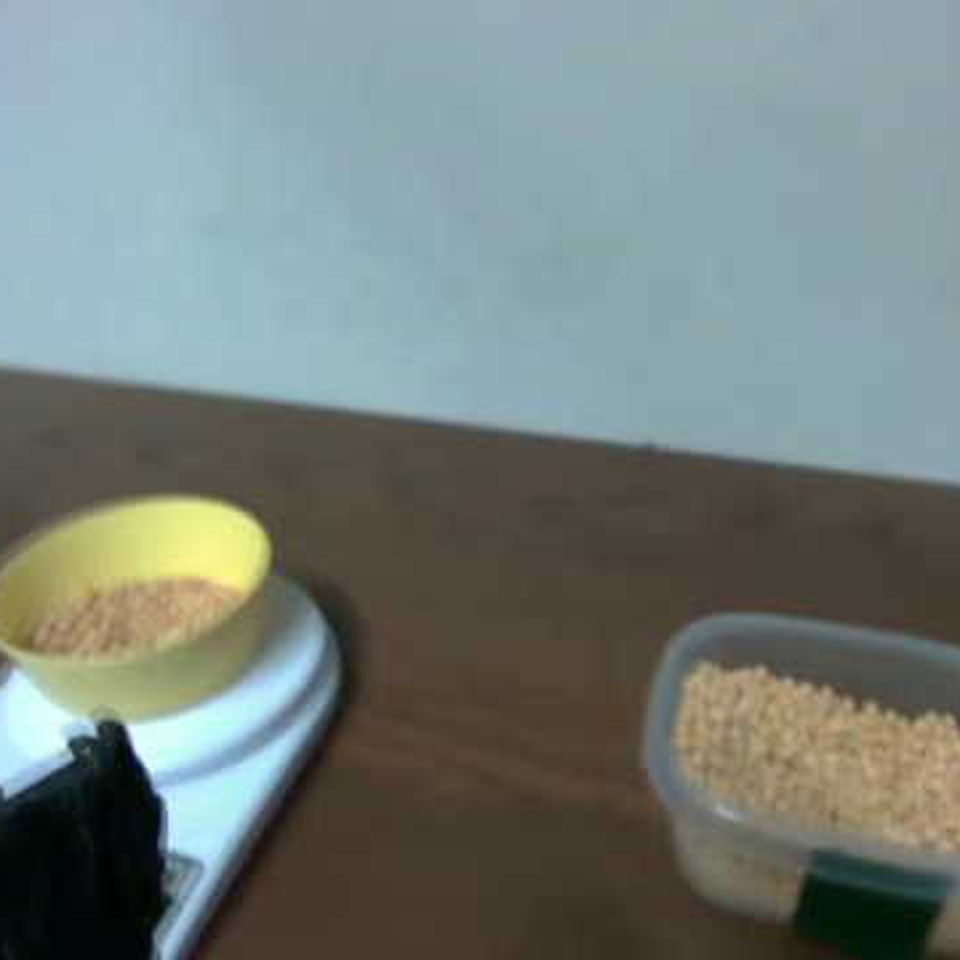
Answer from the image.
Question: How far is the bowl at [124, 593] from the end of the gripper fingers (cm)? Number only.
Answer: 37.9

Question: Report fingertip-to-scale at [241, 734] range. (Unit: cm) Number only.
Answer: 30.8

